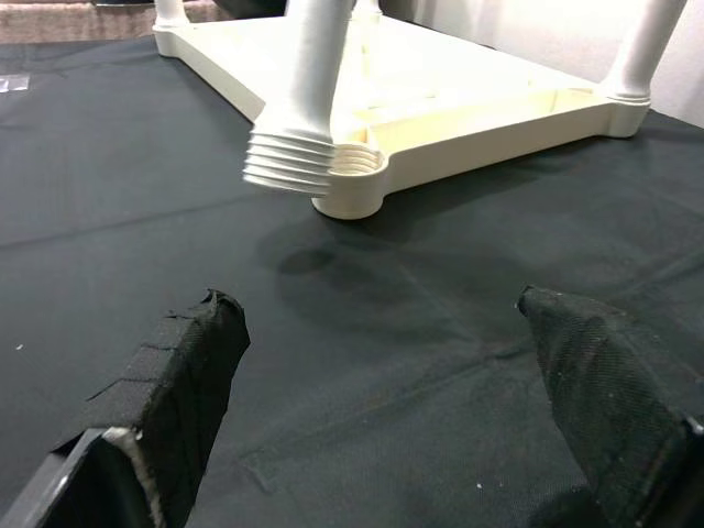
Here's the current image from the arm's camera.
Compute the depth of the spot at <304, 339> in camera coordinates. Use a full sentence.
The distance from the camera to the spot at <304, 339> is 22.2 centimeters.

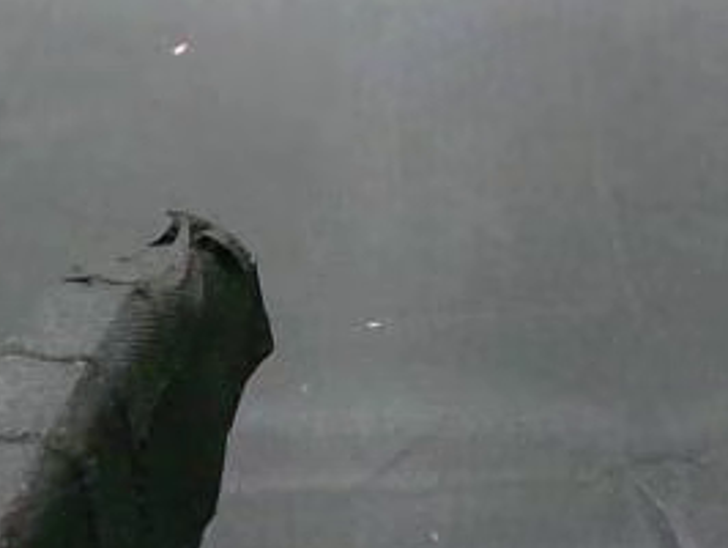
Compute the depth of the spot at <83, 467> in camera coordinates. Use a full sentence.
The distance from the camera to the spot at <83, 467> is 7.3 centimeters.

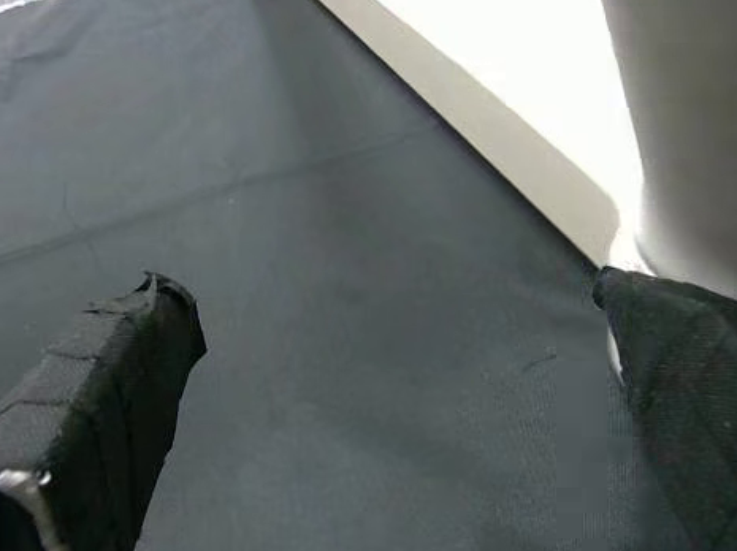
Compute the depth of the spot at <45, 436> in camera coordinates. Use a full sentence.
The distance from the camera to the spot at <45, 436> is 6.4 centimeters.

